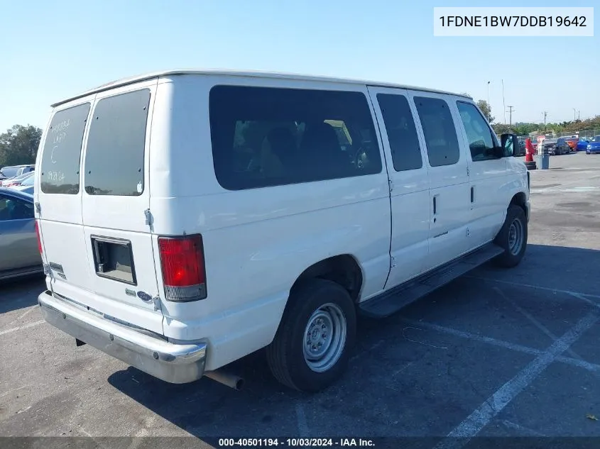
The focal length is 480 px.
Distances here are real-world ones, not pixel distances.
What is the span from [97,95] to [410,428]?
3.20 metres

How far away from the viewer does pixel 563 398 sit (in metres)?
3.45

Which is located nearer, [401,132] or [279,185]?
[279,185]

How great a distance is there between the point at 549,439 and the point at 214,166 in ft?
8.85

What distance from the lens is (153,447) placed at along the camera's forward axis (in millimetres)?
3125

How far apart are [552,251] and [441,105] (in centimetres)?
396

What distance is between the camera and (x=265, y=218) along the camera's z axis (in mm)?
3102

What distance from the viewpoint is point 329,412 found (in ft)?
11.3

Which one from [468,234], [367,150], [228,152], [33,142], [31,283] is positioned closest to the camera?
[228,152]

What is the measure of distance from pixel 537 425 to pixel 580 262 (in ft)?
15.3

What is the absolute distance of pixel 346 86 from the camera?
3.98 m

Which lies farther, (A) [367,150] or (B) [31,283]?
(B) [31,283]

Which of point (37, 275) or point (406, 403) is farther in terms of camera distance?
point (37, 275)

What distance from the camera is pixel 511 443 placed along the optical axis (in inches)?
118

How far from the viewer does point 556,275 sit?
6371 mm

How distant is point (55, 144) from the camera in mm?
3893

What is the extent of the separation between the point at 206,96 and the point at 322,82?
1.17m

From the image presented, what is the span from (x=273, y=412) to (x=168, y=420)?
757 mm

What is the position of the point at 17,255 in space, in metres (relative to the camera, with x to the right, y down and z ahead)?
(-4.08, 0.45, 6.90)

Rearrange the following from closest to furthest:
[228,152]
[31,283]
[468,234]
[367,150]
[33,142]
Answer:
1. [228,152]
2. [367,150]
3. [468,234]
4. [31,283]
5. [33,142]

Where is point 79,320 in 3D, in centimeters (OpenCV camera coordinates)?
(-162, 71, 352)

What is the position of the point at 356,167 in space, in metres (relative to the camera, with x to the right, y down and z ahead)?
(0.45, -0.47, 3.87)

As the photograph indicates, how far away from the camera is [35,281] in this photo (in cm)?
757
